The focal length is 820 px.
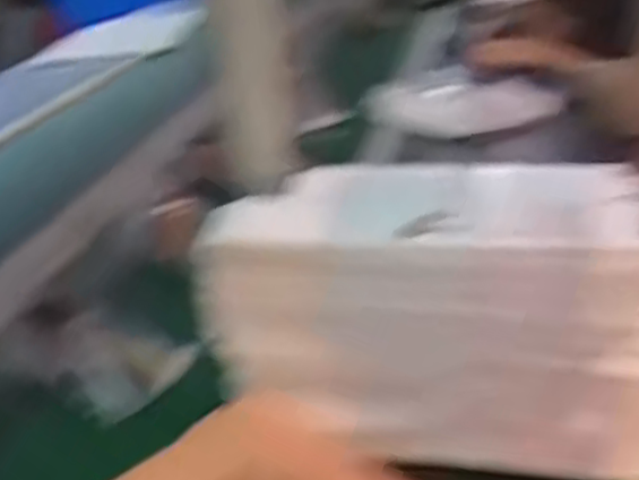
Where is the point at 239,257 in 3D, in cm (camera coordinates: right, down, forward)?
(-5.0, 1.1, 51.3)

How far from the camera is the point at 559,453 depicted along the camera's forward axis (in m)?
0.555

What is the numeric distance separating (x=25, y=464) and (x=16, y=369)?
82mm

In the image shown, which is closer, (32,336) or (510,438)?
(510,438)

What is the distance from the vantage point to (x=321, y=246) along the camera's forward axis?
1.637 feet

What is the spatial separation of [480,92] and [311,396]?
910 mm

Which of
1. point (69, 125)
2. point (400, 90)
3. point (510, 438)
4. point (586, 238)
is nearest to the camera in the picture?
point (586, 238)

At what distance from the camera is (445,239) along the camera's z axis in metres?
0.490

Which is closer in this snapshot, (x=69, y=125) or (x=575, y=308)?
(x=575, y=308)

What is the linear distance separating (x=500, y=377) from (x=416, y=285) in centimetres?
8.7

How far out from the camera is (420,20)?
2.264m

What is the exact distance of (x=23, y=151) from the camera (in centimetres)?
132.5

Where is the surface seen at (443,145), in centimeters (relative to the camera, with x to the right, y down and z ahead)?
(18.8, -14.3, 125.8)

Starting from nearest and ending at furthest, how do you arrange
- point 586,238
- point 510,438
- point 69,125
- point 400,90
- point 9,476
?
point 586,238
point 510,438
point 9,476
point 69,125
point 400,90

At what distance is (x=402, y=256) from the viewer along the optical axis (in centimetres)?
49.1

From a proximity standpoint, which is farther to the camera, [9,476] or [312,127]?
[312,127]

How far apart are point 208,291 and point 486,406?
0.198m

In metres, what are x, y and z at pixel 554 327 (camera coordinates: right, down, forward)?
(0.140, 0.052, 0.494)

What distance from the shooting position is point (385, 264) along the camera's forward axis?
495mm

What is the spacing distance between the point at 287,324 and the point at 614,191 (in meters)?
0.224

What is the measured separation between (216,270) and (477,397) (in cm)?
19.0

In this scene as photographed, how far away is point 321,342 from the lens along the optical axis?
0.540 m

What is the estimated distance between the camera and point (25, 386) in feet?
2.243
